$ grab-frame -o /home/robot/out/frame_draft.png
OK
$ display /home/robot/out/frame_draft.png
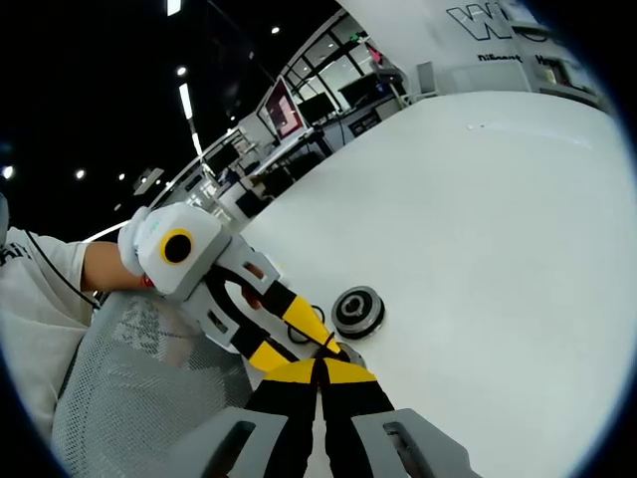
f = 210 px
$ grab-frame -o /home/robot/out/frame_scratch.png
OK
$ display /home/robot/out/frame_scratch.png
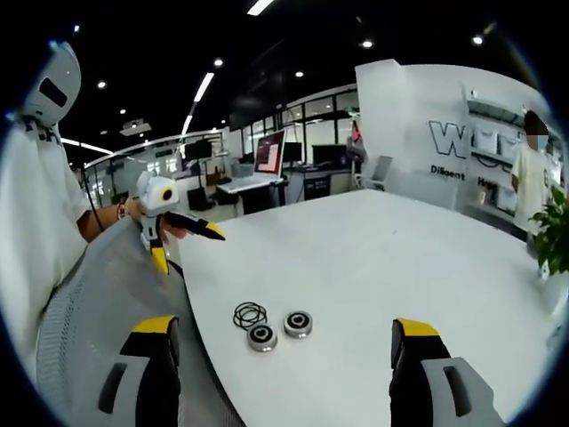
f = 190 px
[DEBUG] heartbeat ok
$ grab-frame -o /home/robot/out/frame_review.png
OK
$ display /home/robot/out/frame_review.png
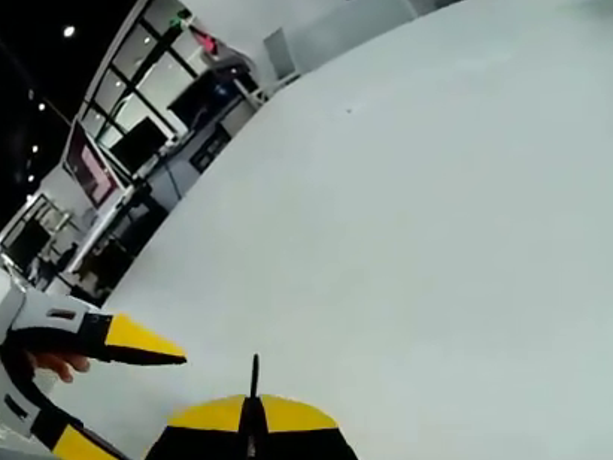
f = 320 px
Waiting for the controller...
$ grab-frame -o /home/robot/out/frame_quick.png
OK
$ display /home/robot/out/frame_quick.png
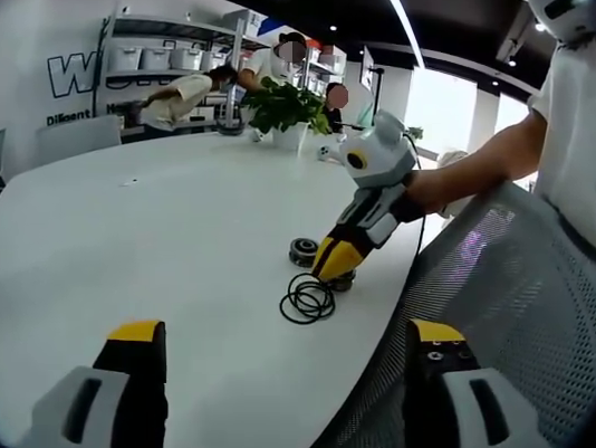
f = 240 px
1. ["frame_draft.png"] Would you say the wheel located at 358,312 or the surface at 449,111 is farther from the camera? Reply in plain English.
The surface at 449,111 is more distant.
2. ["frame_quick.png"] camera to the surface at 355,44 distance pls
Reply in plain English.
407 cm from the camera.
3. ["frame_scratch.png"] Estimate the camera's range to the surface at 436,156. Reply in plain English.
Roughly 163 cm from the viewpoint.
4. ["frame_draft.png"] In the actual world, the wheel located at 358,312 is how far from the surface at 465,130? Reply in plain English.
It comes to 44 cm.
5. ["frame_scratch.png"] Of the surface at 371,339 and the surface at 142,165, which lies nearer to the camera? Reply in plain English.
The surface at 371,339 is nearer.
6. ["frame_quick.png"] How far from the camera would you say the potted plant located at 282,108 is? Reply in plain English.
The camera is 84 cm from the potted plant located at 282,108.
